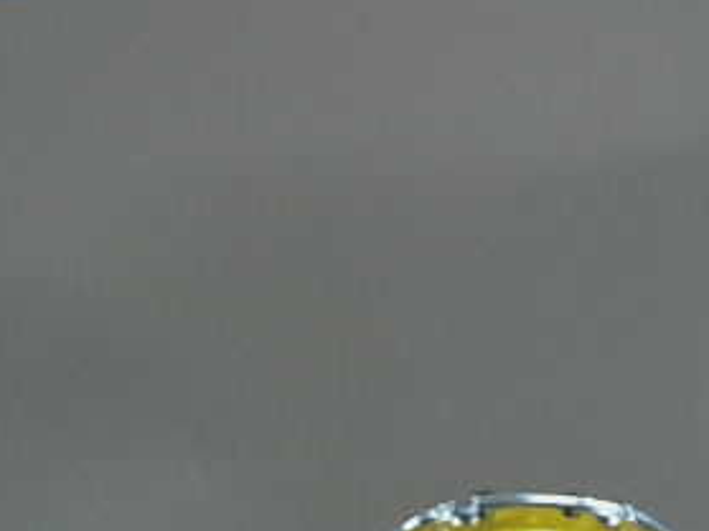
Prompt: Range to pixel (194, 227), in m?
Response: 0.387 m

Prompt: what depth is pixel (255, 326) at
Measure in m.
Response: 0.385 m

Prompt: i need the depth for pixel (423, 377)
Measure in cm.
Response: 38.1 cm

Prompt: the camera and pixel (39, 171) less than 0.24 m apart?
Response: No

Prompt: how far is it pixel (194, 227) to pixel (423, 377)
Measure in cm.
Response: 8.9 cm

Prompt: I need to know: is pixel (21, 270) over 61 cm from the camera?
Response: No

